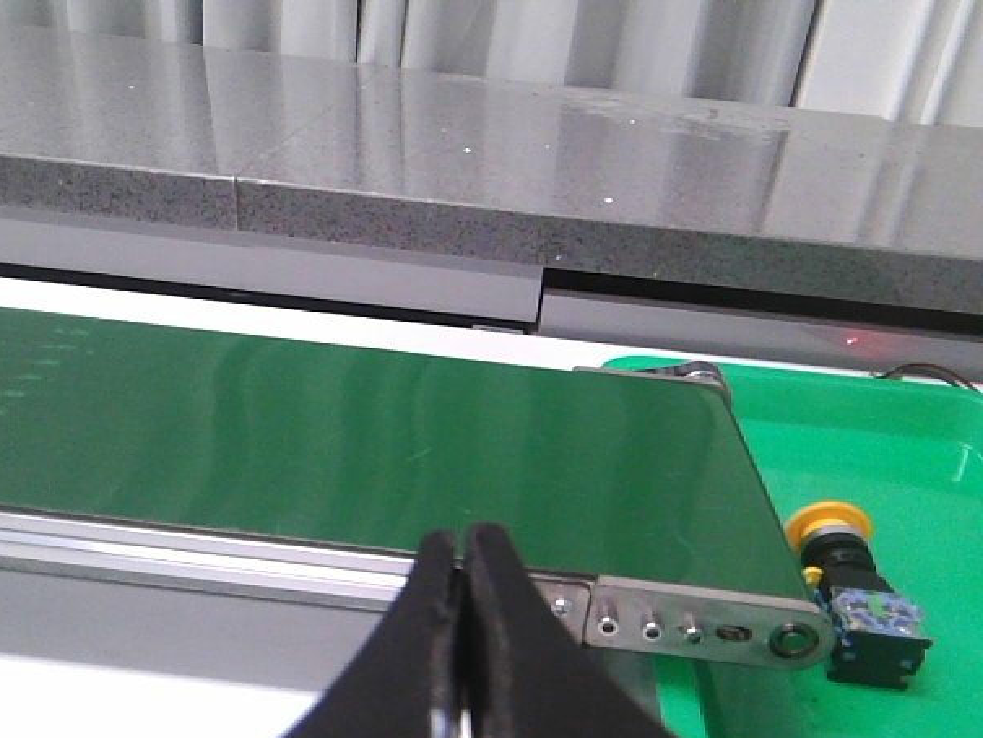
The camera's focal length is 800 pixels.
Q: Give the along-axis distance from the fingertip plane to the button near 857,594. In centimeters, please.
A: About 18.1 cm.
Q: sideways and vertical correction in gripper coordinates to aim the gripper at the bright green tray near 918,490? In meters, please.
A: 0.254 m to the right, 0.150 m down.
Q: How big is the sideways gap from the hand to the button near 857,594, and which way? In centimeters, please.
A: 15.9 cm to the right.
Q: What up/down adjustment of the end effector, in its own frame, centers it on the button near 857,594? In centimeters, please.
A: 13.0 cm down.
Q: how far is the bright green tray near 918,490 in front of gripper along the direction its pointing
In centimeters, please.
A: About 30.5 cm.
